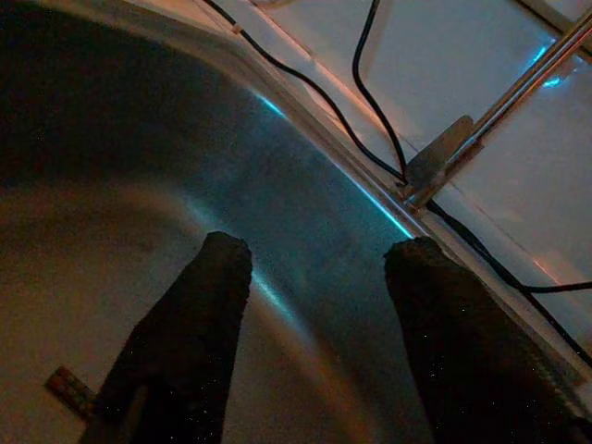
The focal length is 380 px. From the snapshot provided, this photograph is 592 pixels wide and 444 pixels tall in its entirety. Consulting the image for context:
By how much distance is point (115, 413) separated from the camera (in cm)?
5.7

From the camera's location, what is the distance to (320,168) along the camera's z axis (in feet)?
1.18

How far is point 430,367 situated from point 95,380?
0.912 feet

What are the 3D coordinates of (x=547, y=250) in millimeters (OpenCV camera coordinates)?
(252, 31, 372)

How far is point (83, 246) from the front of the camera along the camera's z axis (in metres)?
0.34

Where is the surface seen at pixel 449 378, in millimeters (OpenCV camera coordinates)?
(28, 29, 67)

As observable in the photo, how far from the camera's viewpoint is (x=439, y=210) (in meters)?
0.40

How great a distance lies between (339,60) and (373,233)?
21.7 cm

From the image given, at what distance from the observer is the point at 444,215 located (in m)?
0.40

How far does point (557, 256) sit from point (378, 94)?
24.8 cm

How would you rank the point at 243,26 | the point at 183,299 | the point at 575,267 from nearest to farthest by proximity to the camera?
the point at 183,299 → the point at 575,267 → the point at 243,26

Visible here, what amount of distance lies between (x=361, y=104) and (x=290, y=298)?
9.13 inches

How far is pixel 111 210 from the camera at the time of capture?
0.37 m

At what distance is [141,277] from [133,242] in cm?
3.8

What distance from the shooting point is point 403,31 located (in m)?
0.39

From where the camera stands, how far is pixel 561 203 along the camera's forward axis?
35.8 cm

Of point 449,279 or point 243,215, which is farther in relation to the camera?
point 243,215

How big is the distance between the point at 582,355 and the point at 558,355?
0.07m

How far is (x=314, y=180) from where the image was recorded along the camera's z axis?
1.195 feet

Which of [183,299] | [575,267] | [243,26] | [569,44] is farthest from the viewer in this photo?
[243,26]

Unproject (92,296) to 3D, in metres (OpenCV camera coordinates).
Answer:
(-0.171, 0.065, 0.313)

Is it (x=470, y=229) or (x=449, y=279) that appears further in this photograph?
(x=470, y=229)

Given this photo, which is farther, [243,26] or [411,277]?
[243,26]
